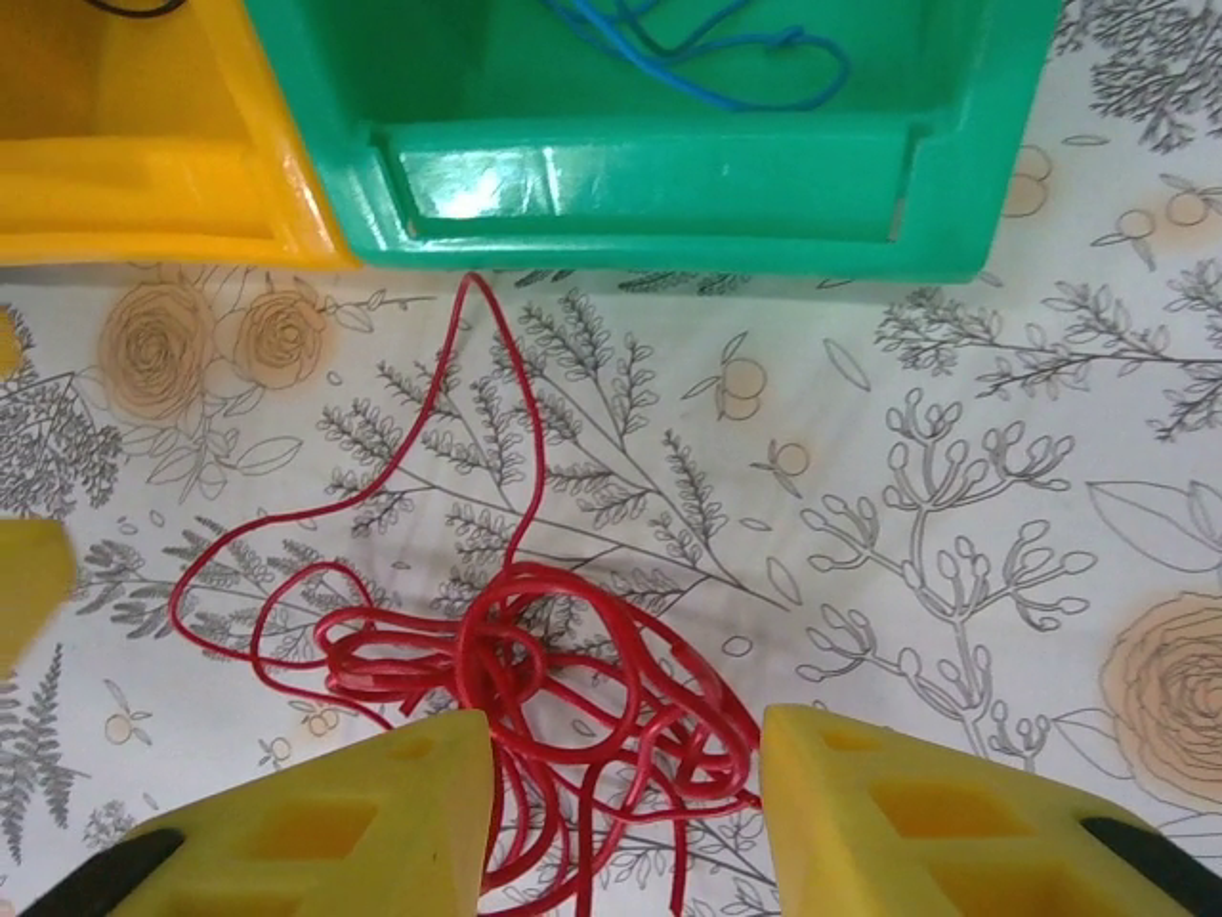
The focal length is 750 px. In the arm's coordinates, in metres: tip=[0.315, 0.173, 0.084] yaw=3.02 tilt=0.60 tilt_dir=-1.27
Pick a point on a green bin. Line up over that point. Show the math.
Green bin: at (669, 191)
Where the gripper would land: (708, 656)
Error right in the picture ≈ 0.002 m
Error up in the picture ≈ 0.085 m
Picture right, in the arm's axes = (cos(yaw), sin(yaw)) = (cos(3.02), sin(3.02)) = (-0.993, 0.121)
Picture up, in the arm's axes = (-sin(yaw), cos(yaw)) = (-0.121, -0.993)
Move = error right * picture right + error up * picture up = 0.002 * (-0.993, 0.121) + 0.085 * (-0.121, -0.993) = (-0.012, -0.084) m
Target = tip + move = (0.315, 0.173) + (-0.012, -0.084) = (0.303, 0.089) m
Distance to move = sqrt((-0.012)^2 + (-0.084)^2) = 0.085 m
Lined up before moving (within 0.02 m)? 0.085 >= 0.02, so no
